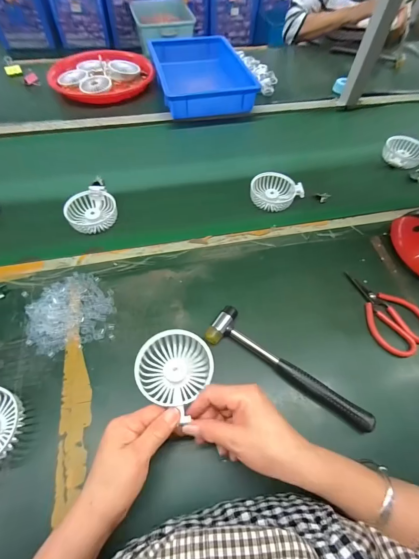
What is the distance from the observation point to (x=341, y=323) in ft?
1.481

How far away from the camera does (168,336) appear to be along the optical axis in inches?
14.42

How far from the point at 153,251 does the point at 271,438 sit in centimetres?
34.5

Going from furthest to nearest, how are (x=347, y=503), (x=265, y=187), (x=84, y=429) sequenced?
(x=265, y=187) > (x=84, y=429) > (x=347, y=503)

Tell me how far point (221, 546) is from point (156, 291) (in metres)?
0.313

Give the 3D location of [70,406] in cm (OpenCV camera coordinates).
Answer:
(-18.0, 16.5, 36.6)

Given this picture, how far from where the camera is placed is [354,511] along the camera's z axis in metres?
0.251

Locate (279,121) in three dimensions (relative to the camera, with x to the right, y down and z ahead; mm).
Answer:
(196, -445, 791)

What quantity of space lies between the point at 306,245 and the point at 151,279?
278 millimetres

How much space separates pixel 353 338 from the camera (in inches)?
17.41

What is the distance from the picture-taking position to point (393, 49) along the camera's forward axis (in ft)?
3.587

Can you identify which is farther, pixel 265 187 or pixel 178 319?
pixel 265 187

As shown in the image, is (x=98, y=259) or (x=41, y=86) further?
(x=41, y=86)

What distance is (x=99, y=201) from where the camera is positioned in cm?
54.7

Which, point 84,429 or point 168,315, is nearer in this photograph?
point 84,429

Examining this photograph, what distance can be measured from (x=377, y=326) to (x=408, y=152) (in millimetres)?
458

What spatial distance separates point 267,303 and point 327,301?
0.318 feet

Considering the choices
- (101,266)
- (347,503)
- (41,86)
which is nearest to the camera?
(347,503)

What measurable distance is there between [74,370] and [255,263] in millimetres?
322

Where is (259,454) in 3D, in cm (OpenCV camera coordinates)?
(4.6, 16.2, 26.1)

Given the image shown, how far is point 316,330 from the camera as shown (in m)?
0.458

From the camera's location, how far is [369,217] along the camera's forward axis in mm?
545

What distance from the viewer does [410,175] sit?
24.56 inches
